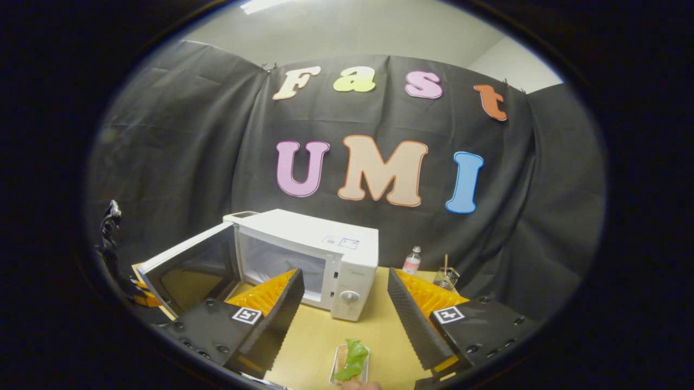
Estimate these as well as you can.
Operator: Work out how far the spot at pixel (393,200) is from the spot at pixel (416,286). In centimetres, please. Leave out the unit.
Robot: 61.9
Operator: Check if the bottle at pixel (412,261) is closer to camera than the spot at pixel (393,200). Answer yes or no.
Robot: yes
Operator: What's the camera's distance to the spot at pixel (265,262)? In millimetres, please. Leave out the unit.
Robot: 508
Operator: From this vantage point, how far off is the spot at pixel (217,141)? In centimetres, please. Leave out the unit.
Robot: 72.1
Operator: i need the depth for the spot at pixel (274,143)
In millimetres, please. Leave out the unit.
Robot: 807
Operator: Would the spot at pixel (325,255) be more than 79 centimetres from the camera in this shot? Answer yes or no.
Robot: no
